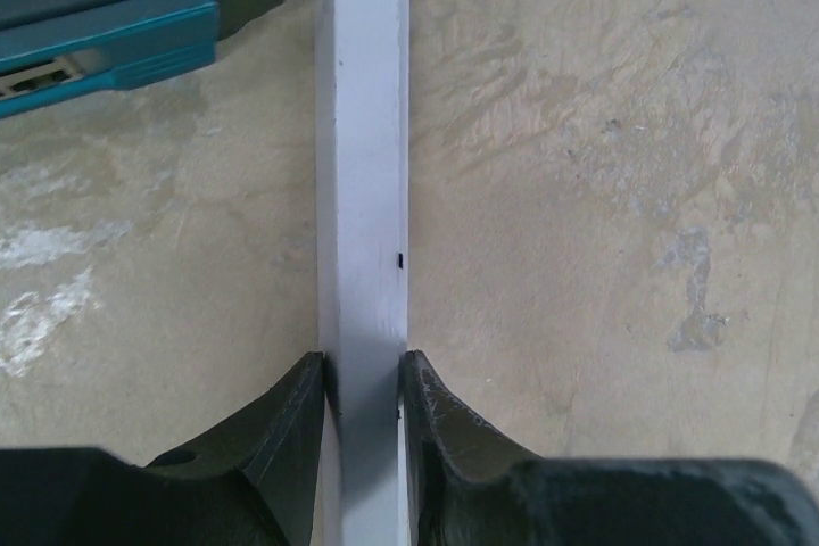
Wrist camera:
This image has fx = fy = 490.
- Gripper pointing at the white bar at pixel x=362, y=25 with under 5 centimetres of offset from its axis?
- No
- Along the approach direction, how far is the white bar at pixel x=362, y=25 past the fingertips? Reply in plain English.
- In the gripper's forward direction, the gap from the tips to the white bar at pixel x=362, y=25 measures 5.0 centimetres.
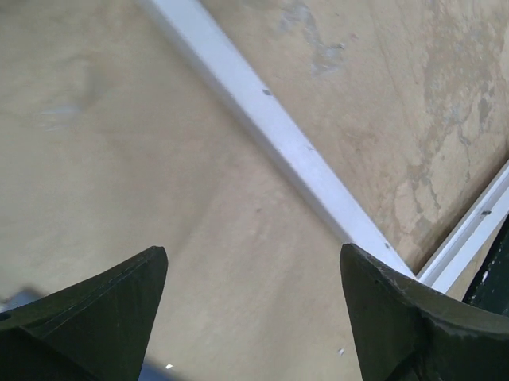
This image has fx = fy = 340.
- Gripper pointing at the white bar at pixel x=190, y=35 with under 3 centimetres of offset from its axis?
- No
- Along the approach direction, how far is the white bar at pixel x=190, y=35 past the fingertips? Reply in plain English.
- In the gripper's forward direction, the gap from the tips to the white bar at pixel x=190, y=35 measures 11.0 centimetres.
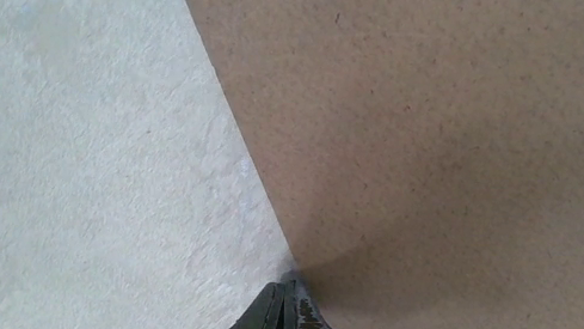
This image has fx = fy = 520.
- Along the approach direction, how far is the brown backing board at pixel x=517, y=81 past the fingertips? Reply in plain English.
- In the gripper's forward direction, the gap from the tips to the brown backing board measures 1.0 centimetres.
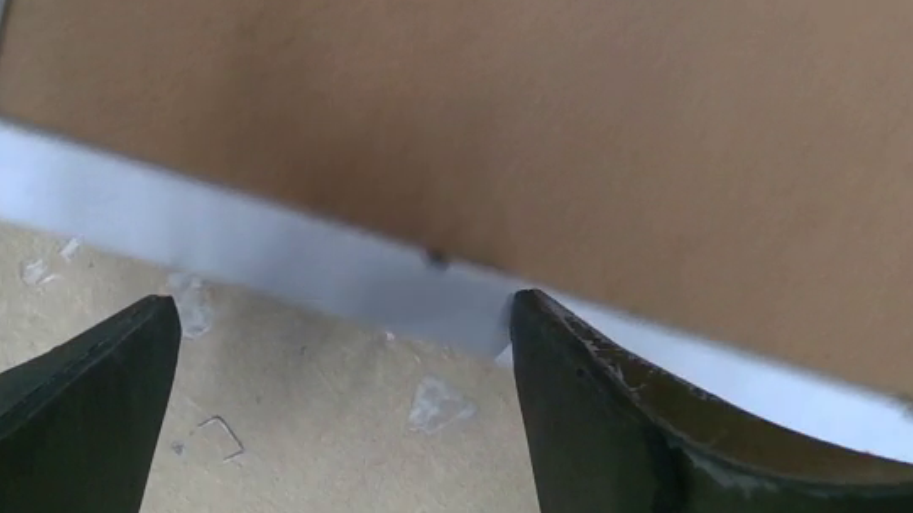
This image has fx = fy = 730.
- Along the approach direction, how far is the brown backing board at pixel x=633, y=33 past the fingertips? Reply in plain English.
- In the gripper's forward direction, the gap from the tips to the brown backing board measures 4.6 centimetres.
